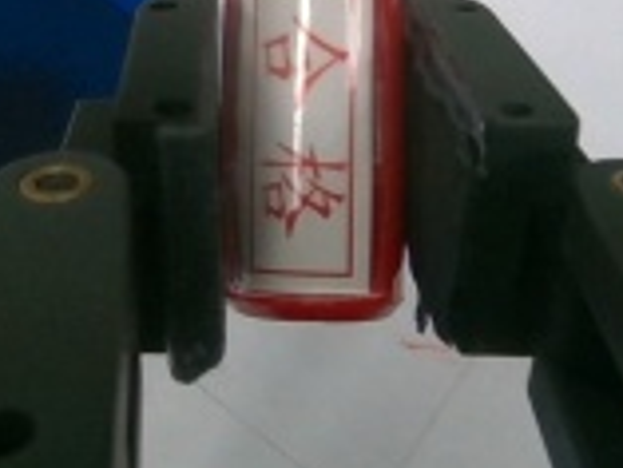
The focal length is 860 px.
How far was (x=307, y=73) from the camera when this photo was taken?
0.331 ft

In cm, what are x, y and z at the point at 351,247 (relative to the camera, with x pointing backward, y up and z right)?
(-10.2, -0.1, 0.4)

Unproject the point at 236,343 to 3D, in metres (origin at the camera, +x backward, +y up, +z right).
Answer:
(-0.209, -0.026, -0.019)

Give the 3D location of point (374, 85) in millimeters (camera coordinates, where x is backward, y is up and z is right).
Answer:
(-102, 18, 7)

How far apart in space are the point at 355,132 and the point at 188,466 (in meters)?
0.126

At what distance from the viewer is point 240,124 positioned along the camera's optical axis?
0.338 ft

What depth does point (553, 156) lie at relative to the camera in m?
0.084

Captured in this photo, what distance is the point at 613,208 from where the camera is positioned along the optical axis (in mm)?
79

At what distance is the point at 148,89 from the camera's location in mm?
88

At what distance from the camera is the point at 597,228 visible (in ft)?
0.251

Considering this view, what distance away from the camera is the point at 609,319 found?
74mm

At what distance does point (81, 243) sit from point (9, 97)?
145mm

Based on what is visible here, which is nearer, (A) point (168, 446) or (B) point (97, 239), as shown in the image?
(B) point (97, 239)

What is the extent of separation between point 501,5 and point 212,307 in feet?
0.542

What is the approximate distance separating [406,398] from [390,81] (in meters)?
0.121

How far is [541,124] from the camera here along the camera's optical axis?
83mm

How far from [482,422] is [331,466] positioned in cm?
3.7

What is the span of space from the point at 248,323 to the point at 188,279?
122 mm

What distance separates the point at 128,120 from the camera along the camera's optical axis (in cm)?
8.4
